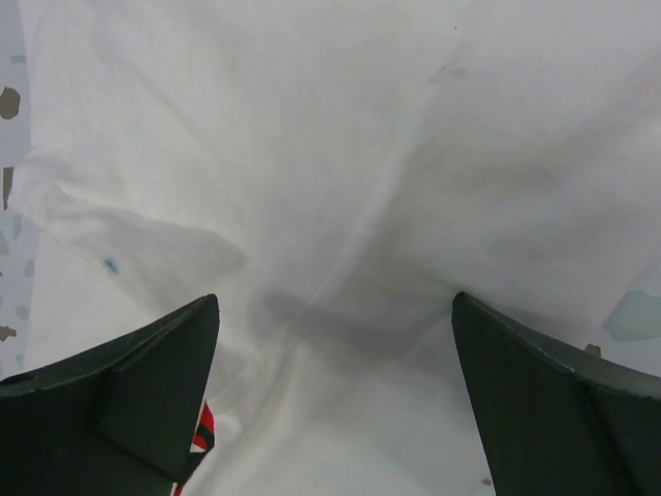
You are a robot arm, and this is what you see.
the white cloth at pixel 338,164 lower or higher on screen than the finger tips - Higher.
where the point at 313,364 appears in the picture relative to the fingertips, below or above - Below.
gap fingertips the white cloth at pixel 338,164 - 2.1 inches.
